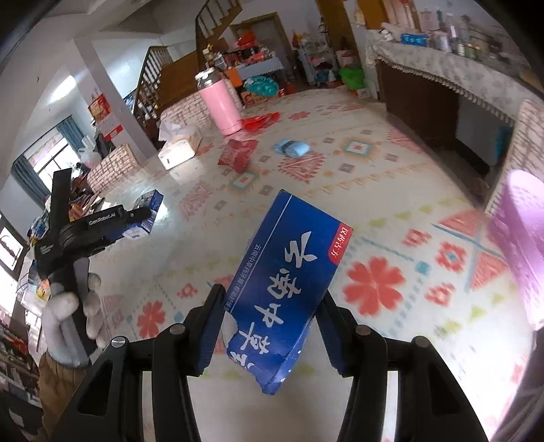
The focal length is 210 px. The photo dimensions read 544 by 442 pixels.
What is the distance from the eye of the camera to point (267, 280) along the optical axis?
10.3cm

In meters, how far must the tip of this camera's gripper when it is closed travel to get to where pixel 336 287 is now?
0.070

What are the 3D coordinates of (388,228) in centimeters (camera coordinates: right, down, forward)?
(11.9, -0.6, 18.4)

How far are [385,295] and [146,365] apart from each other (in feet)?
0.553

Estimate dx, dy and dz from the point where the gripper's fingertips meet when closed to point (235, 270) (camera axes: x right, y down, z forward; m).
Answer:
(-0.037, 0.001, 0.089)

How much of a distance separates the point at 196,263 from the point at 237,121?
387 mm

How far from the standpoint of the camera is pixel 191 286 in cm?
22.4

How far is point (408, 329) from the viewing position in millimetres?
122

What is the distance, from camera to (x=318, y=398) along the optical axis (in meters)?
0.115

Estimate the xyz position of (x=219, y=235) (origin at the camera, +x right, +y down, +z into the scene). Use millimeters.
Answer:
(-62, 1, 261)

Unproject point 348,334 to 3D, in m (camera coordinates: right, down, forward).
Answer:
(0.032, 0.040, 0.072)

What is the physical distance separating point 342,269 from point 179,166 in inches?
18.60

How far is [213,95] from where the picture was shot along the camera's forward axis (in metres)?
0.400

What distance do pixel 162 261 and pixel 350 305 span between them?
250mm

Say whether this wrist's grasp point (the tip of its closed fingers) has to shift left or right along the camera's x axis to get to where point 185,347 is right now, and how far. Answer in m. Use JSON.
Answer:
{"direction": "left", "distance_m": 0.033}

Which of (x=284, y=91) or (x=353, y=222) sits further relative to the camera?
(x=284, y=91)

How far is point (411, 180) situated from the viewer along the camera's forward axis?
0.207 meters

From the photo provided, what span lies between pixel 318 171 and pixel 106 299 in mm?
403

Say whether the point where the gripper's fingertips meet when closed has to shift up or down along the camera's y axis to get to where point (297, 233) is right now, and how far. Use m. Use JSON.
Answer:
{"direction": "up", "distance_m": 0.037}

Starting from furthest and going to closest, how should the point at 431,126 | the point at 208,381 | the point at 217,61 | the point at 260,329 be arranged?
the point at 217,61 > the point at 431,126 > the point at 208,381 > the point at 260,329

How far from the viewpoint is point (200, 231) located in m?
0.281

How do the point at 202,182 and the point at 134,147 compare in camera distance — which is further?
the point at 134,147

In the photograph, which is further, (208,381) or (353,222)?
(353,222)

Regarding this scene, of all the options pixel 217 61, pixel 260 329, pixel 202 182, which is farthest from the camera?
pixel 217 61

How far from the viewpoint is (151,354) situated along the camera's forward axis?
0.063 meters

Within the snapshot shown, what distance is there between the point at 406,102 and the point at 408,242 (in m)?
1.473

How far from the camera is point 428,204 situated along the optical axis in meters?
0.179
